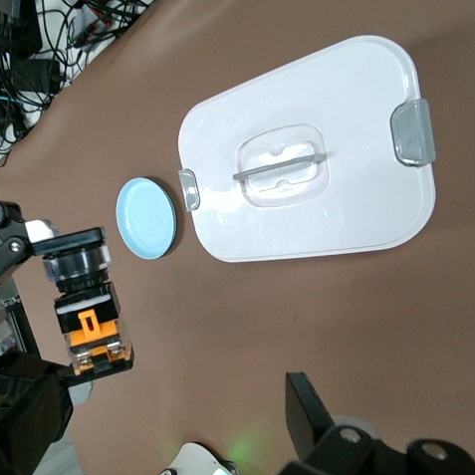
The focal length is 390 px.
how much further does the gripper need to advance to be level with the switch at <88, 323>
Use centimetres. 4.2cm
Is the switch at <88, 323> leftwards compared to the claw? yes
